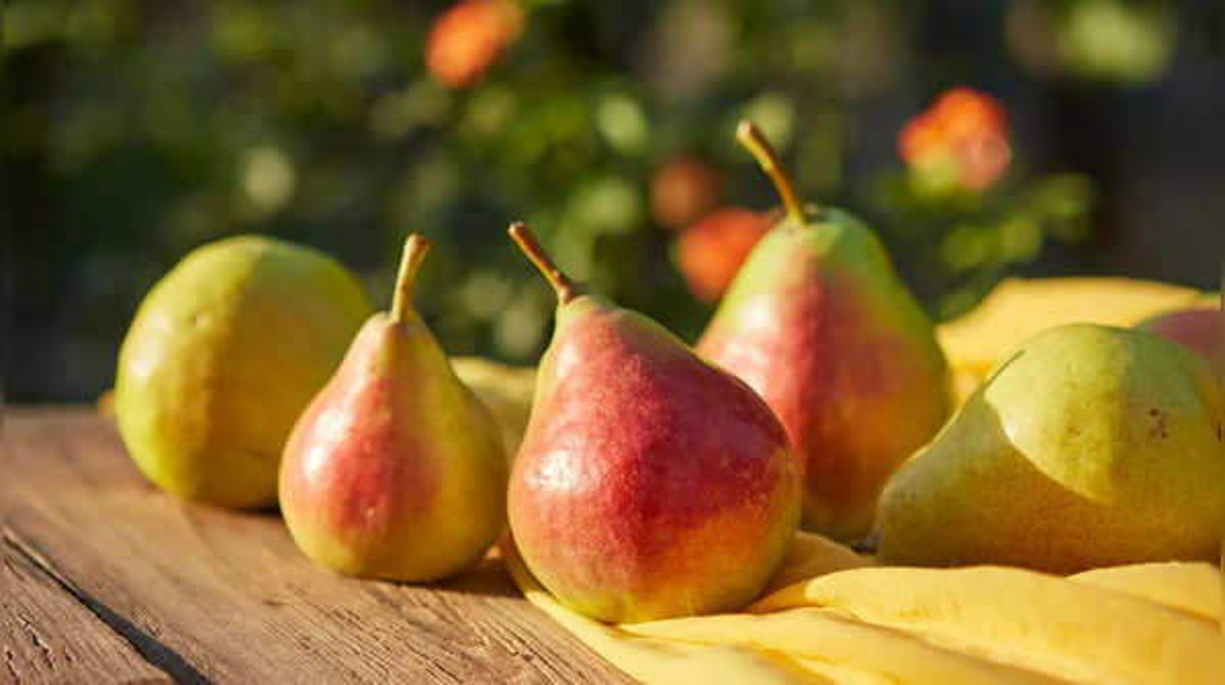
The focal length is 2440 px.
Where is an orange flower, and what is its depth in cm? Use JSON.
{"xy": [960, 138], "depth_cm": 107.0}
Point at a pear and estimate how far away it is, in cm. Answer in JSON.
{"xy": [833, 352], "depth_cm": 64.8}
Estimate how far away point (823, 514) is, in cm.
65.6
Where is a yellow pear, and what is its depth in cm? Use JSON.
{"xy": [232, 364], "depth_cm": 69.5}
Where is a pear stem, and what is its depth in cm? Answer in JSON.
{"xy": [772, 166], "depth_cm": 65.2}
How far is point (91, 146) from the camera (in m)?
1.46
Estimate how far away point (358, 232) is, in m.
1.38
